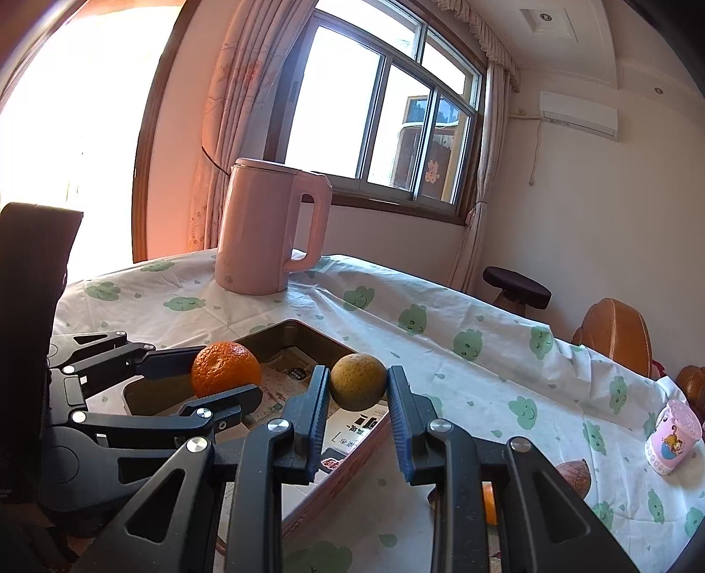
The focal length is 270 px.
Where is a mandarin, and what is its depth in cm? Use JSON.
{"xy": [221, 366], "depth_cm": 14.1}
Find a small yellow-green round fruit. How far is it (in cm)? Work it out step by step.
Pixel: (358, 377)
Edge pixels: (357, 411), (359, 353)
Size in the image = √((359 - 357)² + (411 - 353)²) = 58 px
Real size ≈ 2.5 cm
Depth = focal length × real size / size in the image = 270 × 2.5 / 58 = 11.6 cm
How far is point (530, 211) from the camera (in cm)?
194.4
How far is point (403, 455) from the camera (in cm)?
7.4
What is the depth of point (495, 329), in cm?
36.8
